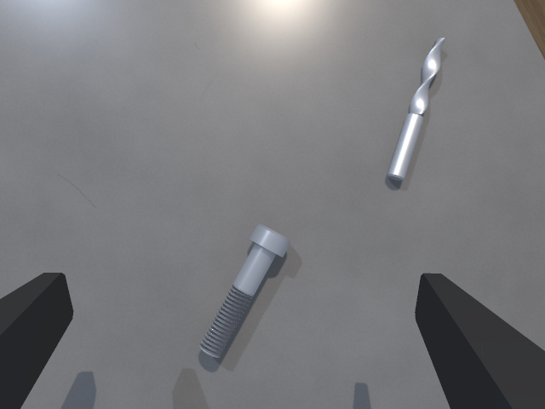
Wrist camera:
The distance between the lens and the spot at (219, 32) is 18.9 centimeters.
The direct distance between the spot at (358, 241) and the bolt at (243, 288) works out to 5.4 centimeters.
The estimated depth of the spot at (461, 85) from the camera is 19.4 centimeters.
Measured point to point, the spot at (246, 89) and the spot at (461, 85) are 9.6 centimeters apart.
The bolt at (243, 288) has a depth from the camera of 17.0 centimeters.
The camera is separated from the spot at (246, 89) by 18.8 centimeters.
